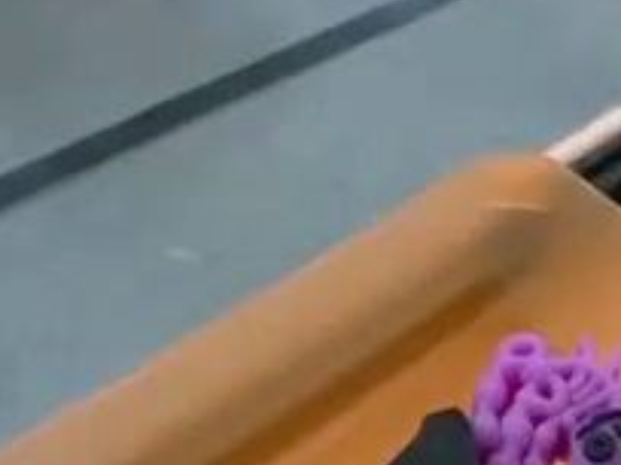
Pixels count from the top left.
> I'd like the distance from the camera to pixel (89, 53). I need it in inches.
74.3 in
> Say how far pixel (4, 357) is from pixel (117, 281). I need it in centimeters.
18.5 cm
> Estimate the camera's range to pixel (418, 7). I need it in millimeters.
1921 mm
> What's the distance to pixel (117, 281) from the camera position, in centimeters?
150.0 cm
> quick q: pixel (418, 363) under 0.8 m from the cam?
yes
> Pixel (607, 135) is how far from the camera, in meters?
0.371 m
